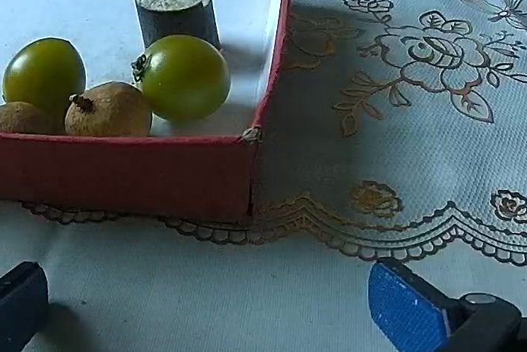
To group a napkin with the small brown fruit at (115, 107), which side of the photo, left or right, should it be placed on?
Left.
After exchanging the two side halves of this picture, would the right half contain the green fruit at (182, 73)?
Yes.
